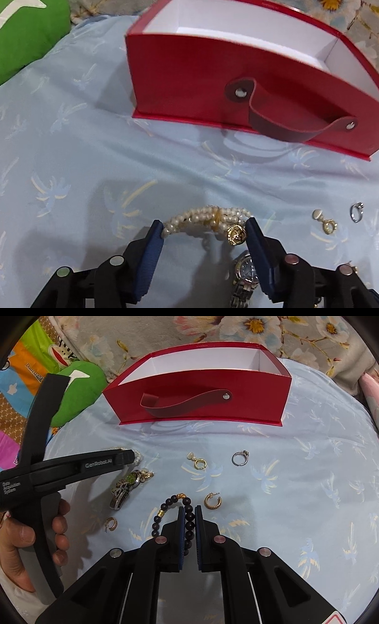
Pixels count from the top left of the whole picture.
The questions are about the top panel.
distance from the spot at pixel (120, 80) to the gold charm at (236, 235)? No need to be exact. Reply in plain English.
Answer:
It's about 9 in.
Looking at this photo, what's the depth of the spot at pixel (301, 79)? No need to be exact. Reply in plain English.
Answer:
Estimated at 5 in.
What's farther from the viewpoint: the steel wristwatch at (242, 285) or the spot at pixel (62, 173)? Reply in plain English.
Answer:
That would be the spot at pixel (62, 173).
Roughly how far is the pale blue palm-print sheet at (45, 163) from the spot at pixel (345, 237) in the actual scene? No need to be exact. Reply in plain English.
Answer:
Close to 12 in.
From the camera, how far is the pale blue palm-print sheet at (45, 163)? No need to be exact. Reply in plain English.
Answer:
It's 6 in away.
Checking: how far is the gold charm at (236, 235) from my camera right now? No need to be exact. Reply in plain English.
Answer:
4 in or so.
